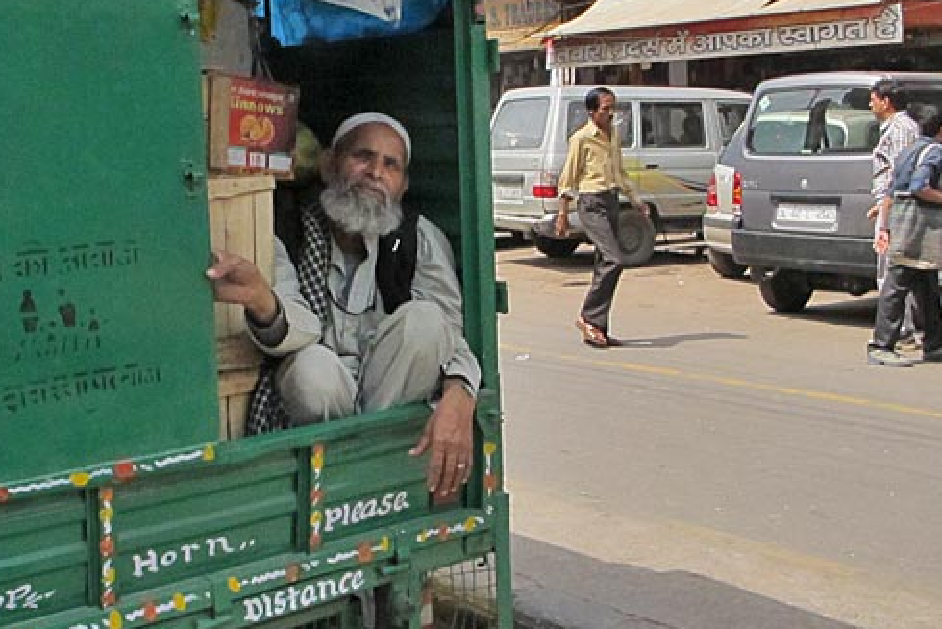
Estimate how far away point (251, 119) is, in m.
3.289
